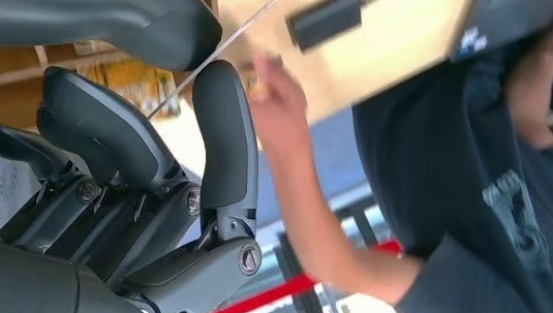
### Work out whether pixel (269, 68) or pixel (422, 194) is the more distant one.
pixel (422, 194)

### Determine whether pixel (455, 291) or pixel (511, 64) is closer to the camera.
pixel (455, 291)

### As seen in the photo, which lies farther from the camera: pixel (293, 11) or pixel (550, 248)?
pixel (550, 248)

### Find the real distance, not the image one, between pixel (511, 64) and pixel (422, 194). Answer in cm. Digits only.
29.5

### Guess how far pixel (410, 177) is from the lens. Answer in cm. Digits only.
75.4

